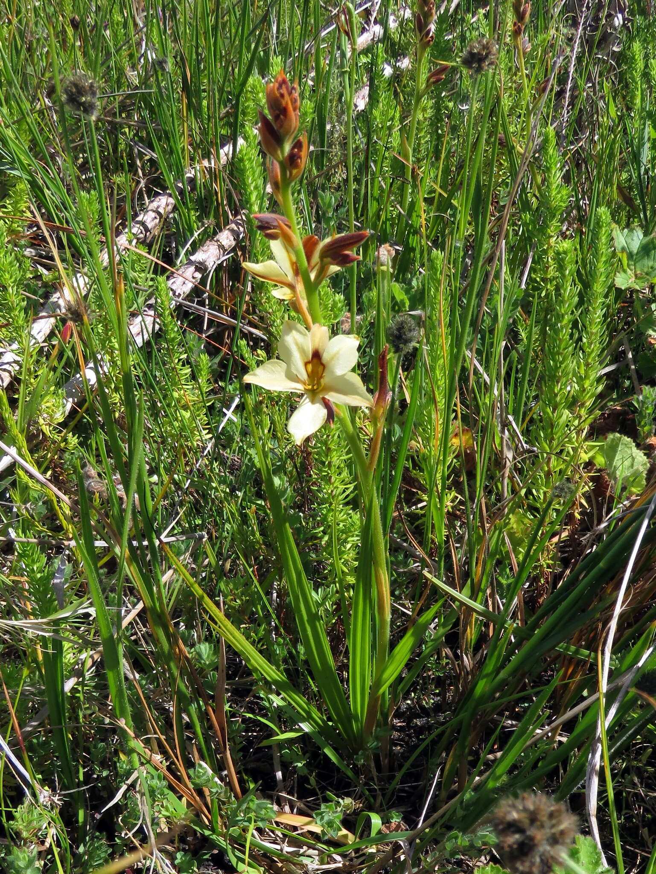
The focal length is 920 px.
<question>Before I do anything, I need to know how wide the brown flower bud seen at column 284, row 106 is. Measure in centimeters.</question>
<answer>1.0 centimeters</answer>
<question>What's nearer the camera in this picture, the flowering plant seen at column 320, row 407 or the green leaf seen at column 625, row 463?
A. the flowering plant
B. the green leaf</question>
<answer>A</answer>
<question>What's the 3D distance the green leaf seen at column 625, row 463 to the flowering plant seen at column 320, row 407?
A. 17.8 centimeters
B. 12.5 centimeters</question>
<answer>A</answer>
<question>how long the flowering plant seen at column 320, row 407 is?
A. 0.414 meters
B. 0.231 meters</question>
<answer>B</answer>
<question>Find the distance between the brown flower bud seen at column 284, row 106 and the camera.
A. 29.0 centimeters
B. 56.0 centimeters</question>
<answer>A</answer>
